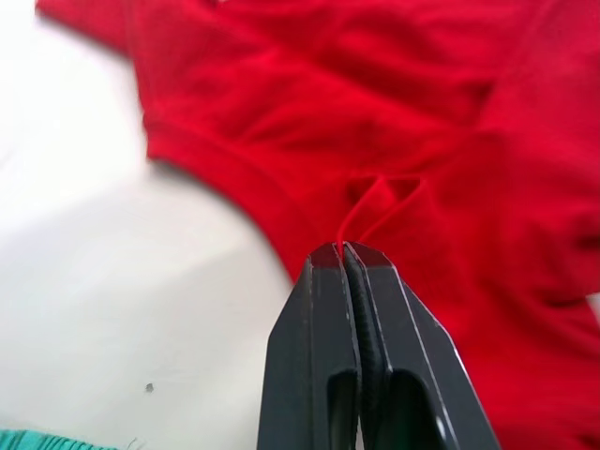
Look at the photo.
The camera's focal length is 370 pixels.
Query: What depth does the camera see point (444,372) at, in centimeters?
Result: ~5.7 cm.
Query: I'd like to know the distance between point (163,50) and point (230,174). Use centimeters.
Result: ~8.5 cm.
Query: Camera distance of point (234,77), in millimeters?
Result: ~175 mm.
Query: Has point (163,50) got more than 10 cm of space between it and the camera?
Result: Yep.
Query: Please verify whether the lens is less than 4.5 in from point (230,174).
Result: Nope.
